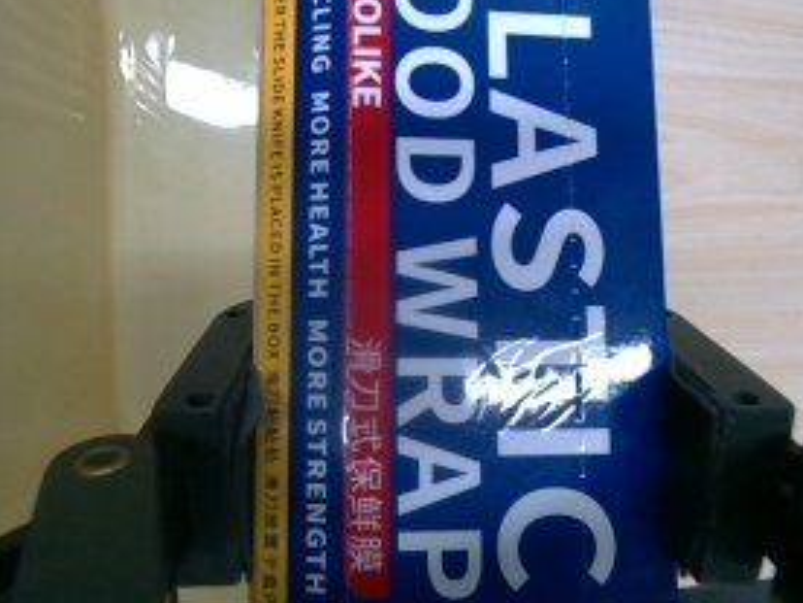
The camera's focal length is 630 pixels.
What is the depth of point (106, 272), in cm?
28.0
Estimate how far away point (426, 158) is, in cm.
8.6
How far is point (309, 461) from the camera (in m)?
0.080
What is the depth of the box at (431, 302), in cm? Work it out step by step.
Actual span ≈ 5.5 cm
Endpoints: (257, 302), (661, 302)
Span in the image = 661 − 257 = 404 px
Distance = focal length × actual span / span in the image = 630 × 5.5 / 404 = 8.6 cm
